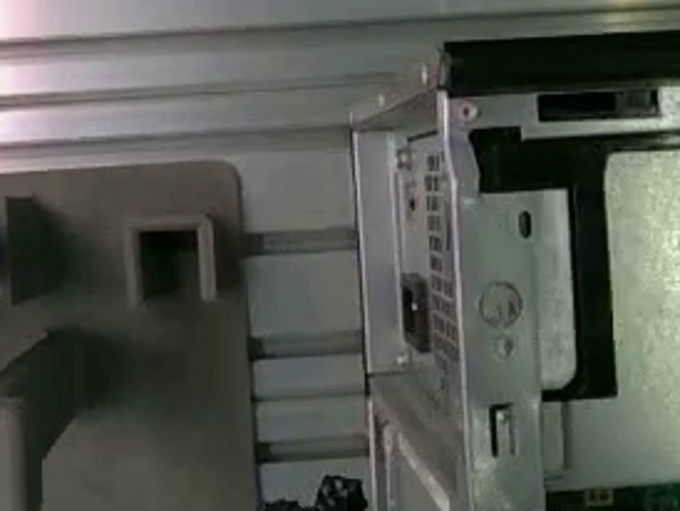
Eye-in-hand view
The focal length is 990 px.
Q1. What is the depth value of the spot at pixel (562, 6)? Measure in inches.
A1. 15.1

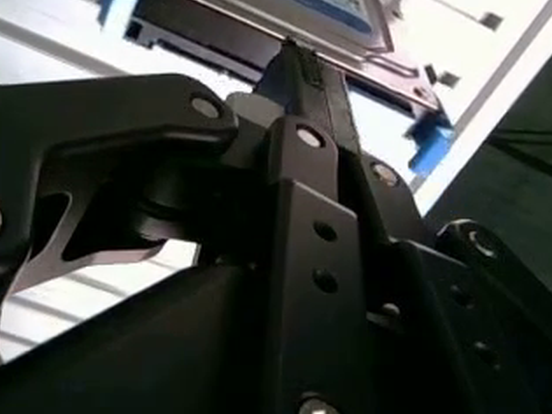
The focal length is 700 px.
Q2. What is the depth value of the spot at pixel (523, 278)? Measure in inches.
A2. 4.8

